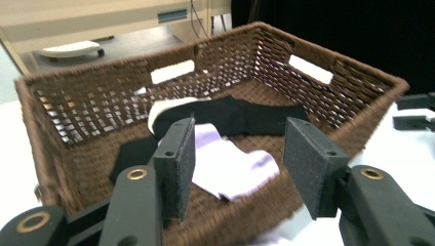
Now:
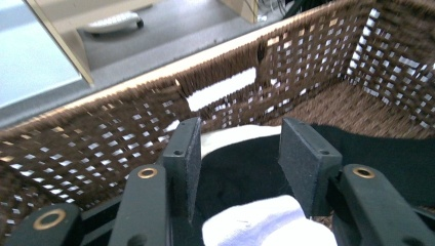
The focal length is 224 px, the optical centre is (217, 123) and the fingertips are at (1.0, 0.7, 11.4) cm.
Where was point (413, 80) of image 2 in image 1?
[283, 73]
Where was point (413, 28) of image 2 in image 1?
[278, 44]
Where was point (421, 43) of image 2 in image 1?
[282, 52]
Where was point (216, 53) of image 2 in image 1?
[169, 48]
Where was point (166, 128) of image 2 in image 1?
[136, 91]
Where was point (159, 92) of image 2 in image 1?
[134, 65]
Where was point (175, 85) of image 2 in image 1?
[145, 62]
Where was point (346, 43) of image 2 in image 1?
[249, 54]
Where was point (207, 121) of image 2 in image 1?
[162, 90]
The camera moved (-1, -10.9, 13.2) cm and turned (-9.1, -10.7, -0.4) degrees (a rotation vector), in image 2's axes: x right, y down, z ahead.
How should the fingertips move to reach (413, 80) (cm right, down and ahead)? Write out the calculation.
In image 1: (283, 73)
Lens distortion: small
Without the rotation = (283, 73) rotated by (9.1, 10.7, 0.4) degrees = (337, 29)
Disparity in x = 337 − 413 = -76 px
Pixels from centre = 337 − 217 = 120 px
Depth = (focal length × move right − pixels from centre × move ahead) ÷ disparity = (224 × (-1) − 120 × 13.2) ÷ (-76) = (-224 − 1584) ÷ (-76) = -1808 ÷ (-76) = 23.8 cm
Right of the camera ≈ 21.1 cm
Down from the camera ≈ -4.6 cm
Offset = (right, down, depth) − fingertips = (21.1, -4.6, 23.8) − (1.0, 0.7, 11.4) = (20.1, -5.3, 12.4) cm
Would the fingertips close on that exact spot? no
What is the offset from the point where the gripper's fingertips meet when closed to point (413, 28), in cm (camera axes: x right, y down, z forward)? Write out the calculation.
In image 1: (278, 44)
Lens distortion: small
Without the rotation = (278, 44) rotated by (9.1, 10.7, 0.4) degrees = (334, -6)
Disparity in x = 334 − 413 = -79 px
Pixels from centre = 334 − 217 = 117 px
Depth = (focal length × move right − pixels from centre × move ahead) ÷ disparity = (224 × (-1) − 117 × 13.2) ÷ (-79) = (-224 − 1544.4) ÷ (-79) = -1768.4 ÷ (-79) = 22.4 cm
Right of the camera ≈ 19.9 cm
Down from the camera ≈ -9.6 cm
Offset = (right, down, depth) − fingertips = (19.9, -9.6, 22.4) − (1.0, 0.7, 11.4) = (18.9, -10.3, 11.0) cm
Would the fingertips close on that exact spot? no
